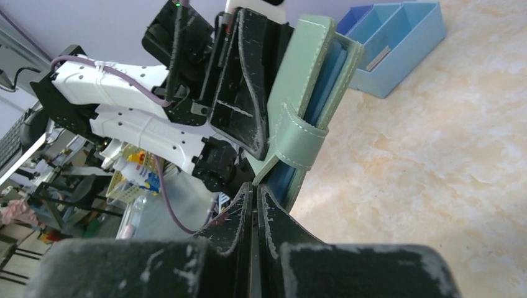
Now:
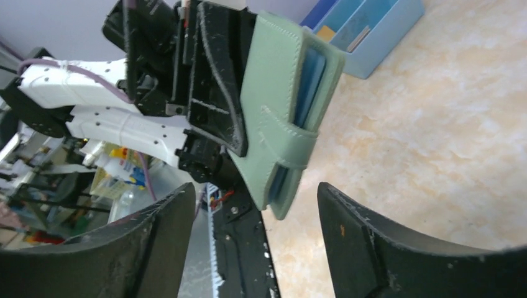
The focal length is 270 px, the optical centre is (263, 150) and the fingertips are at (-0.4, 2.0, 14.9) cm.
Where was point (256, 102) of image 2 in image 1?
[278, 102]
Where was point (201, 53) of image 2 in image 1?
[234, 56]
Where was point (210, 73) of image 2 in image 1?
[240, 76]
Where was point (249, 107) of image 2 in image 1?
[273, 109]
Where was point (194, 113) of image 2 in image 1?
[217, 115]
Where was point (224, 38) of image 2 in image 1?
[258, 45]
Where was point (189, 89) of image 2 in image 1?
[216, 90]
